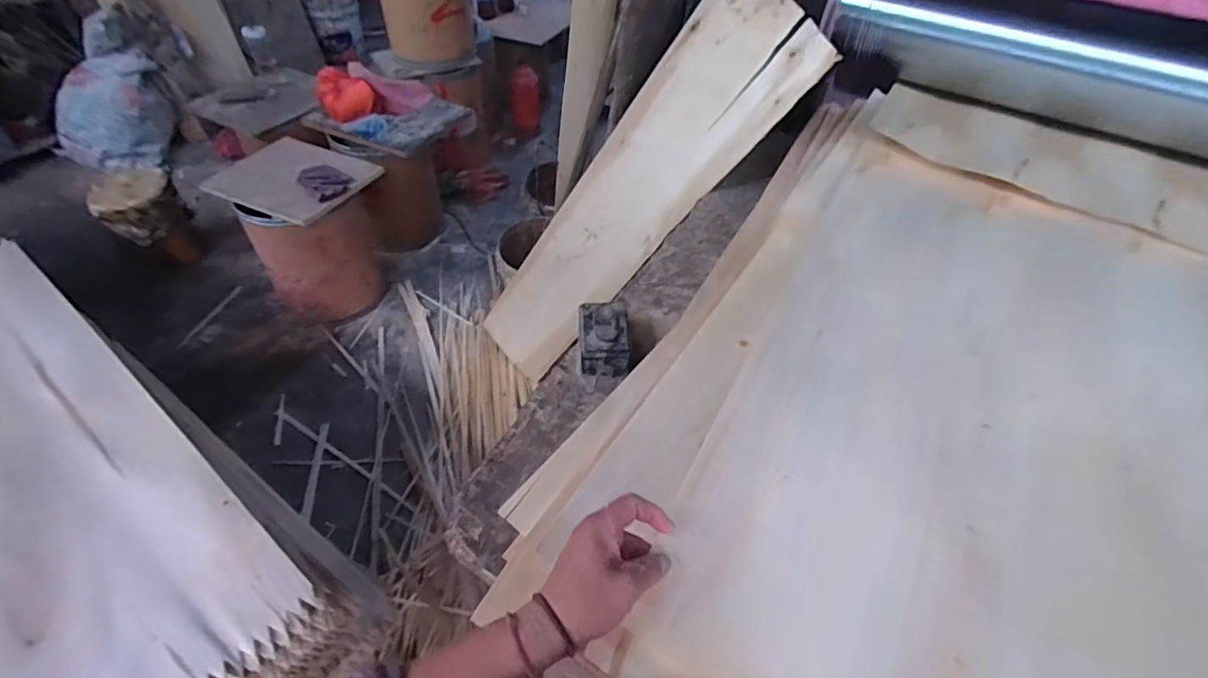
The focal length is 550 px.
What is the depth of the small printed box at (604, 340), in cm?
81.7
